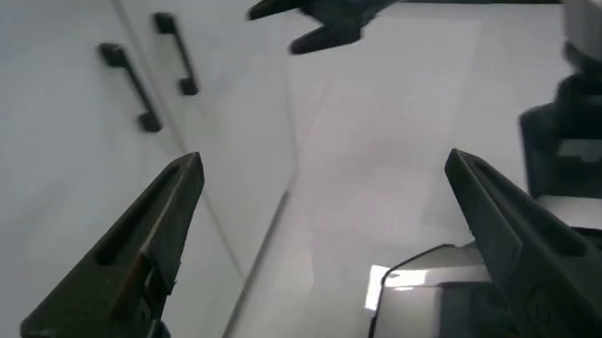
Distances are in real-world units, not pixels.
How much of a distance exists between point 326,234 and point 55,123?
70.7cm

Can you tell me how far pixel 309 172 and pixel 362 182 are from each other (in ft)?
0.543

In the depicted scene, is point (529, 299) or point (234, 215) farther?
point (234, 215)

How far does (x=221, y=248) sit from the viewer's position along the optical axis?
1.966 ft

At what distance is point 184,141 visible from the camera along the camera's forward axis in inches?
17.60

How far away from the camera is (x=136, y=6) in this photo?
337mm

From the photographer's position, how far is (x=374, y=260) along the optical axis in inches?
32.49

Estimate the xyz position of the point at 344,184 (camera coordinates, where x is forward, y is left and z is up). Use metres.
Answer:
(0.986, -0.125, -0.047)

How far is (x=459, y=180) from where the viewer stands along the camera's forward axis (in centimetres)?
11.8

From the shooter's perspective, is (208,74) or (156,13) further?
(208,74)

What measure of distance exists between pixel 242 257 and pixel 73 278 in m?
0.655

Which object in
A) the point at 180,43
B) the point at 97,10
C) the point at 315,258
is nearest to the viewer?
the point at 97,10

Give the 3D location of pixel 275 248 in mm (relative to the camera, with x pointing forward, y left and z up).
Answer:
(865, 71, -210)

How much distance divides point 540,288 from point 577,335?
1.2 cm

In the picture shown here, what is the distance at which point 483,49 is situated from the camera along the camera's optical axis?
138.6 cm

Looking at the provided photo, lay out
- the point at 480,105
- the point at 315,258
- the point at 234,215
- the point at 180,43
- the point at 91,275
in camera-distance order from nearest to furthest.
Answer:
the point at 91,275, the point at 180,43, the point at 234,215, the point at 315,258, the point at 480,105

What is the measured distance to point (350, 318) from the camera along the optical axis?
741 mm

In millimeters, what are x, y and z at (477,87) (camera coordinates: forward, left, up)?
(1216, -647, 300)

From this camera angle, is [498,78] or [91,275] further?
[498,78]

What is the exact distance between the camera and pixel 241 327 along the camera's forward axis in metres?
0.746

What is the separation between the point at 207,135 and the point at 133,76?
18.2 cm

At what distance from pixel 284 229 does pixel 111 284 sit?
33.16 inches

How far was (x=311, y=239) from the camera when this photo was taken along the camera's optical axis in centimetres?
87.7
